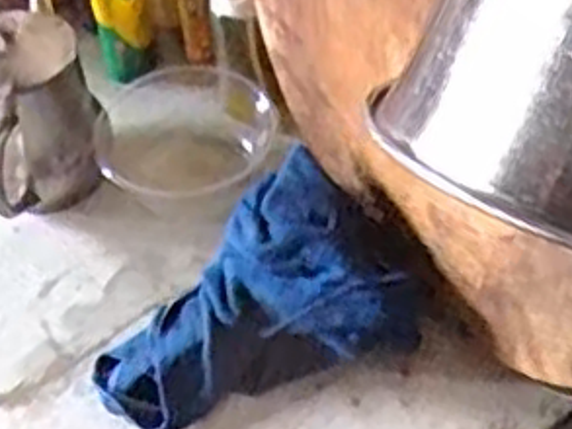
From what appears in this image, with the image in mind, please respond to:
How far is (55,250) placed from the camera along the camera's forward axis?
2.829 ft

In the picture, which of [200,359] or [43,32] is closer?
[200,359]

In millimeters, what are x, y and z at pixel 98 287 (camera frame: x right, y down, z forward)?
(-137, 54, 837)

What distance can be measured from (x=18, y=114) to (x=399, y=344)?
12.34 inches

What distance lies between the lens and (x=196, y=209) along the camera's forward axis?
2.780 ft

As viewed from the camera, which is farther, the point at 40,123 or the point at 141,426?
the point at 40,123

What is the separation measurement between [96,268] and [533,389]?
32.8 centimetres

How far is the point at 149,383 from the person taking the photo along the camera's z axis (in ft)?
2.496

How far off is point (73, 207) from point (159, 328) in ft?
0.510

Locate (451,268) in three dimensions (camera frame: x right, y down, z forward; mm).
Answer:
(107, 35, 734)

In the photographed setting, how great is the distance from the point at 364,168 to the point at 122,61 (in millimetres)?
297

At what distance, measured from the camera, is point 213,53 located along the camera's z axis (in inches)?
36.95

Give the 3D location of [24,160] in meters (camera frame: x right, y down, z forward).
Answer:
(-0.193, -0.039, 0.847)

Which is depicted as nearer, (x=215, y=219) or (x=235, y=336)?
(x=235, y=336)

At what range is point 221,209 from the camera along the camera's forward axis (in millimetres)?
832

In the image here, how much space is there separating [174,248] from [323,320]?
0.157 m

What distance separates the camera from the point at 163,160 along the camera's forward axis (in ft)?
3.017

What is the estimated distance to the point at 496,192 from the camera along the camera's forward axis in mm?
263

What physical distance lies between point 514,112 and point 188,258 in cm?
60.3

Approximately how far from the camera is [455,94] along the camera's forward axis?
262 mm

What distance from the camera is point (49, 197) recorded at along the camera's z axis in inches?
34.40
